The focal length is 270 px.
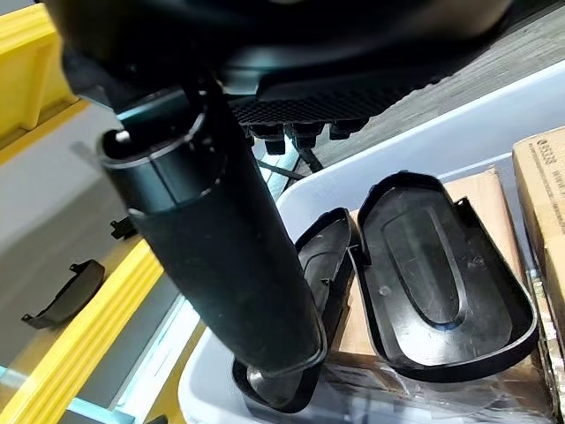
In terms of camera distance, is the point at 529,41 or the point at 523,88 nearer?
the point at 523,88

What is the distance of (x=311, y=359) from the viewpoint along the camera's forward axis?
0.349 ft

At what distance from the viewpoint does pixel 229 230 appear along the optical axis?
0.230ft

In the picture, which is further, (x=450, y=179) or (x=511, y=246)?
(x=450, y=179)

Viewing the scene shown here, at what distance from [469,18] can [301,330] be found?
0.10 meters

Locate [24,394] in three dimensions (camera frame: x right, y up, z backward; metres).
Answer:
(-0.349, -0.235, -0.352)

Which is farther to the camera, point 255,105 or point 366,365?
point 366,365

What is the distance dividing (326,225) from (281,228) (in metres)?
0.38

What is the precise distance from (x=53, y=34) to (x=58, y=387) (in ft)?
1.98

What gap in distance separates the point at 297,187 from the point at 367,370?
332mm

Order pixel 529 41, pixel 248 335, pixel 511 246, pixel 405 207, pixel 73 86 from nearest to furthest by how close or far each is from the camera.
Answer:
pixel 73 86 → pixel 248 335 → pixel 511 246 → pixel 405 207 → pixel 529 41

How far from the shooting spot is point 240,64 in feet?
0.18

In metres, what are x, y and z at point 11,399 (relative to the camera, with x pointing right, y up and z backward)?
(-0.371, -0.244, -0.352)

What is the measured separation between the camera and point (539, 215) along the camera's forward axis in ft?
0.78

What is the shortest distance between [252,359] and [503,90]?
420 mm

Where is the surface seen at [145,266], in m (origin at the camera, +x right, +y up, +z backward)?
(-0.253, -0.084, -0.493)

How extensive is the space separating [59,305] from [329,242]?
489mm

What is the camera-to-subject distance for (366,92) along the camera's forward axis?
0.203 feet

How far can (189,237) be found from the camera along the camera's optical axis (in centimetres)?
6.8

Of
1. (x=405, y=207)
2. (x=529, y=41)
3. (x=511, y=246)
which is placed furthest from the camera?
(x=529, y=41)

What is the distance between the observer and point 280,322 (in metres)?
0.09

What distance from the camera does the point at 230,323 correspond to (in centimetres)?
8.4

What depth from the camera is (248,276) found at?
0.08 m
